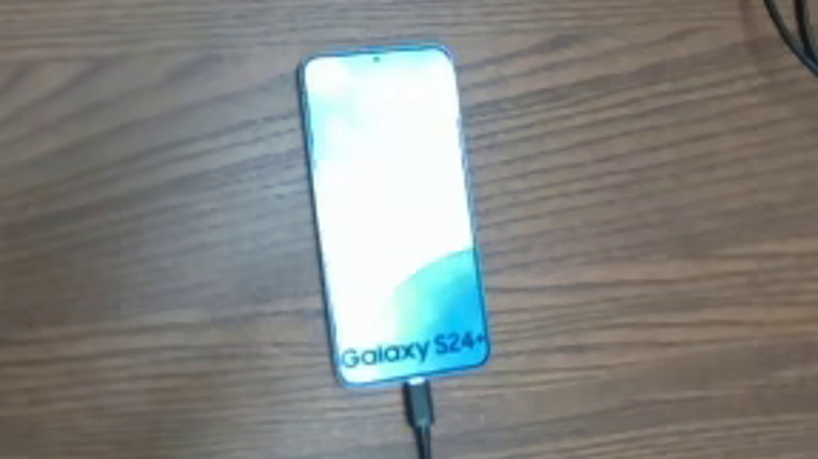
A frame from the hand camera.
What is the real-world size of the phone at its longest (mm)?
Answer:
Approx. 157 millimetres
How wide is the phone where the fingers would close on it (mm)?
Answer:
Approx. 75 millimetres
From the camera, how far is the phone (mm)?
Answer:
Approx. 447 millimetres
